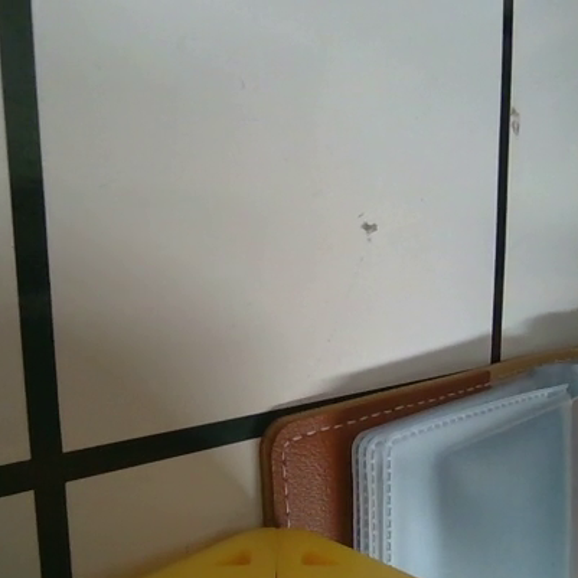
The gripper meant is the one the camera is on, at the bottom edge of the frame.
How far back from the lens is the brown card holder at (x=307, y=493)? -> 9 cm.
